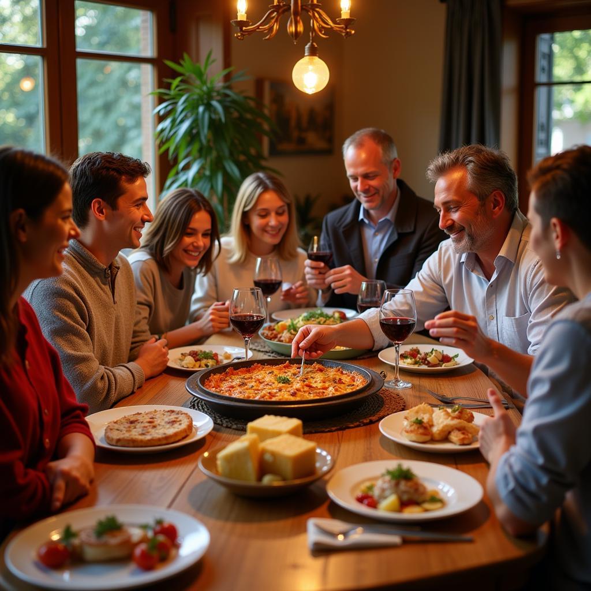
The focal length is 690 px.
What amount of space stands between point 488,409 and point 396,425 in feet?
1.06

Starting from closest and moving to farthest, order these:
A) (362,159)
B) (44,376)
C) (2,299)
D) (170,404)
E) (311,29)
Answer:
(2,299) → (44,376) → (170,404) → (311,29) → (362,159)

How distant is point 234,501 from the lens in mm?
1376

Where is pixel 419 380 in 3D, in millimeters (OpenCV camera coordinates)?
(393, 271, 2207)

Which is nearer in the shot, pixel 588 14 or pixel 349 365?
pixel 349 365

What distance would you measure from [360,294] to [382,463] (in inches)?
43.5

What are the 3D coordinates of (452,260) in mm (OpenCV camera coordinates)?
(616, -139, 2719)

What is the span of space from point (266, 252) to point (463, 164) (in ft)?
4.87

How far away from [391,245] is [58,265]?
8.23 ft

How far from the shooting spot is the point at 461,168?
8.21 feet

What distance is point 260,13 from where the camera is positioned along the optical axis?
215 inches

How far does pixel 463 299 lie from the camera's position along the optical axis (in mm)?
2730

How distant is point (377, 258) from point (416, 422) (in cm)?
223

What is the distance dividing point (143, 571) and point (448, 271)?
192 centimetres

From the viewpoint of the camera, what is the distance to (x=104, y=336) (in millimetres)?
2281

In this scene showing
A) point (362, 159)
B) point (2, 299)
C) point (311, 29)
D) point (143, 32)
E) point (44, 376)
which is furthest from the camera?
point (143, 32)

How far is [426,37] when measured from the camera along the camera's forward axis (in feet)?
19.4

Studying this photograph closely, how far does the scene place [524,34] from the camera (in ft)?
18.5

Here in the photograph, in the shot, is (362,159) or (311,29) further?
(362,159)

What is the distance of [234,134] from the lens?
458cm

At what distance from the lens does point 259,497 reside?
1.37 m

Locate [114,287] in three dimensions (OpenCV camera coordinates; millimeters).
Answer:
(-619, -27, 2377)

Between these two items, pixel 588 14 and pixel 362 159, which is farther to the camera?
pixel 588 14
